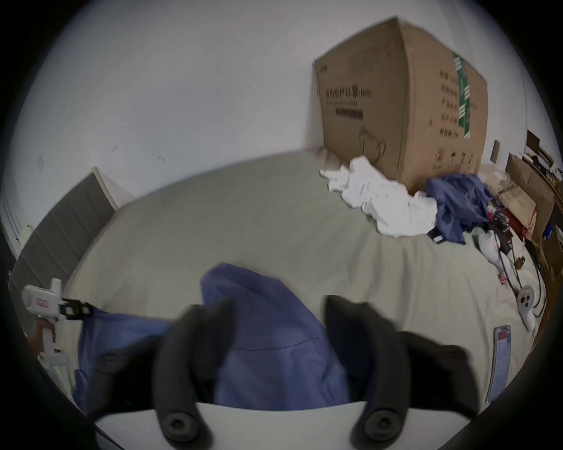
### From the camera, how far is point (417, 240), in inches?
about 10.7 in

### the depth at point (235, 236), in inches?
about 14.7 in

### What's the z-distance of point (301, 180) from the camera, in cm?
about 54.0 cm

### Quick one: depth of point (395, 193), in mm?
about 325 mm

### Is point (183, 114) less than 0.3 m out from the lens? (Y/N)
N

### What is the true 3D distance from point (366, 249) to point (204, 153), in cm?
about 88.6 cm

